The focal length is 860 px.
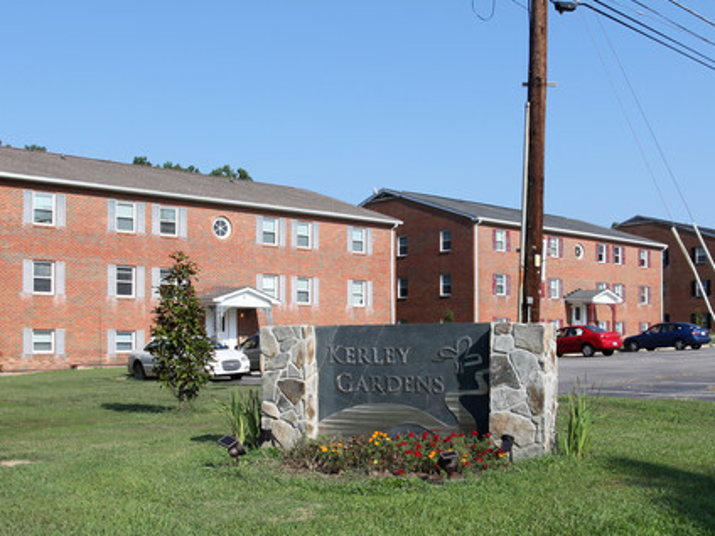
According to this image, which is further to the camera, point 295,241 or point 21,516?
point 295,241

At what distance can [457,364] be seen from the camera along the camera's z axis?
8669 mm

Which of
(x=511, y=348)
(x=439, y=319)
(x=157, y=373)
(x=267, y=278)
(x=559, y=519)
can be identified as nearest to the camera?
(x=559, y=519)

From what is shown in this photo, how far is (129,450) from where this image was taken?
391 inches

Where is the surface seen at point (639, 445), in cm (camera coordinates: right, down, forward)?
(306, 193, 935)

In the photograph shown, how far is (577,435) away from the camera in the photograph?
8.44 meters

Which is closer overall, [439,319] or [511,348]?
[511,348]

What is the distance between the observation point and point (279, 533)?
5746 mm

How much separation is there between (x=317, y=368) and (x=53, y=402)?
10.9 meters

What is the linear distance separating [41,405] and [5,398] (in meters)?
2.41

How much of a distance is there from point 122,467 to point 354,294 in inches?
1418

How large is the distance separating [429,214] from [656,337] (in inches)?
579

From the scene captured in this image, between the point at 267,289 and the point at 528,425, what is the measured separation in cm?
3339

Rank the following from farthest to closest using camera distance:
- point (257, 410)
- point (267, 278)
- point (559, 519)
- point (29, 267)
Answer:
point (267, 278), point (29, 267), point (257, 410), point (559, 519)

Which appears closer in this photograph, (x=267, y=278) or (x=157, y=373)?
(x=157, y=373)

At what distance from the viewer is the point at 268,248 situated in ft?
135

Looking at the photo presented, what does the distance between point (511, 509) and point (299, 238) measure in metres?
36.5

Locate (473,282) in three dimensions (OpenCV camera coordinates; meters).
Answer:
(6.55, 0.82, 49.12)

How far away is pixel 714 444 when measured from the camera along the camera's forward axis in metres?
9.41

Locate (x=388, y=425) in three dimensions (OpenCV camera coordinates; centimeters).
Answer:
(32, 162, 884)

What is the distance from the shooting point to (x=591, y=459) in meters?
8.33

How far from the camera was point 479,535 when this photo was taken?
5.64 metres

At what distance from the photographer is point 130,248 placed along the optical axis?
120ft
